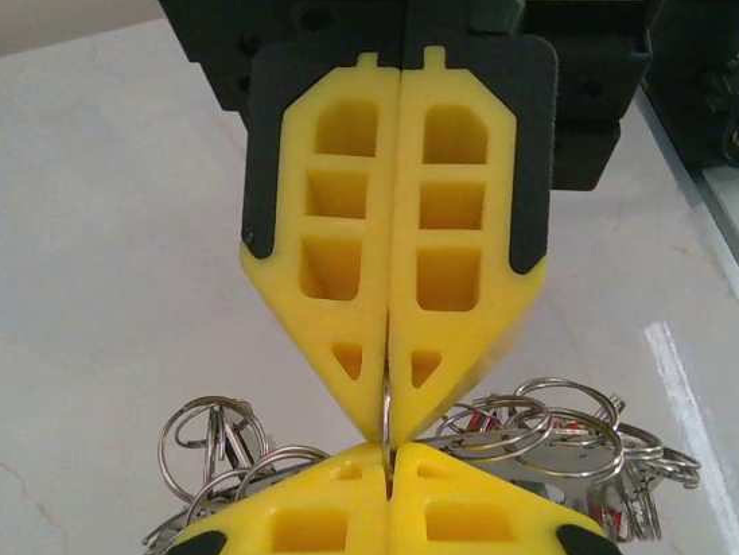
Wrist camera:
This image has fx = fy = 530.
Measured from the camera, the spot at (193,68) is 515 mm away.
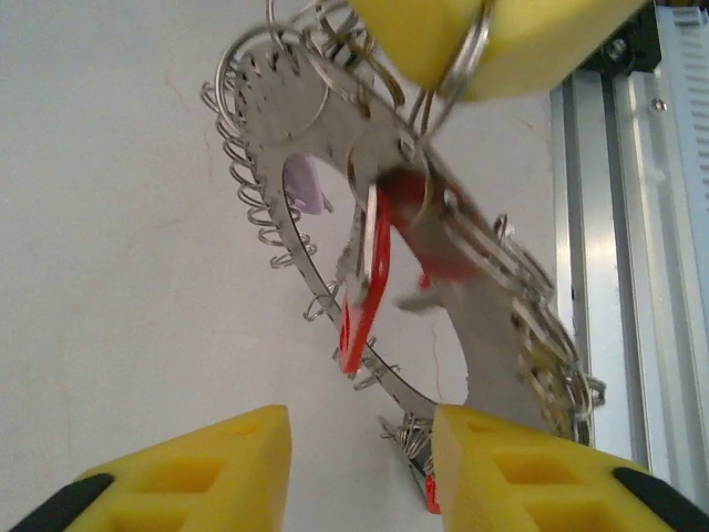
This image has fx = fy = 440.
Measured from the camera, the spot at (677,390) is 240 mm away.
